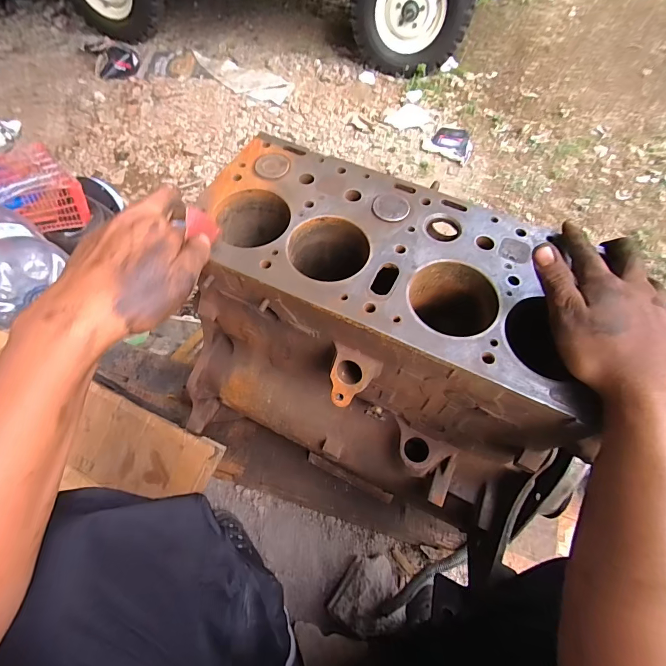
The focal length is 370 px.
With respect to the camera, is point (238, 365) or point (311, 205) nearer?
point (311, 205)

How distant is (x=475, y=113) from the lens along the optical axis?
6.996 ft

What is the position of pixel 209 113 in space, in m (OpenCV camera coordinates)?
(-0.741, -1.321, 2.207)

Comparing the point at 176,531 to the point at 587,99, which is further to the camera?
the point at 587,99

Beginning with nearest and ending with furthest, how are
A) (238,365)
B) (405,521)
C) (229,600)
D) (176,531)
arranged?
(176,531), (229,600), (238,365), (405,521)

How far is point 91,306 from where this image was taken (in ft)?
0.791

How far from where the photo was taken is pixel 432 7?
2006 mm

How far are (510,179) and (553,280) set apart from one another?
6.145 ft

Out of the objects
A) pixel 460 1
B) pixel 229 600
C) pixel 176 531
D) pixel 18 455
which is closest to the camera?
pixel 18 455

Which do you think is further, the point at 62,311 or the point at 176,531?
the point at 176,531

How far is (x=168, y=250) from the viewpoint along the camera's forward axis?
27.3cm

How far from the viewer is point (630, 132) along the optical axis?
1.972 metres

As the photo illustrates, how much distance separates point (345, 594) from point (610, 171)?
219.7 cm

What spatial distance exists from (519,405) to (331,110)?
238.1 centimetres

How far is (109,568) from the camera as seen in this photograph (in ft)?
0.990

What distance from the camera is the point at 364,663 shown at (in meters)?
0.568

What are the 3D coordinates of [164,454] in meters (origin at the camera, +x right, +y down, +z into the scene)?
(-0.292, 0.212, 0.638)

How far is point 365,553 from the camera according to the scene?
662mm

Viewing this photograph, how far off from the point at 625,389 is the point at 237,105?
2569mm

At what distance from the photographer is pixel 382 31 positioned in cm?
213.9

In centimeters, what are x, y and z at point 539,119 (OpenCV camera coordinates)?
(116.0, -120.3, 206.7)

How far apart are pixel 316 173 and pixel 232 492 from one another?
0.593m

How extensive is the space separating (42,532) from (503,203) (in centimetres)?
198.9
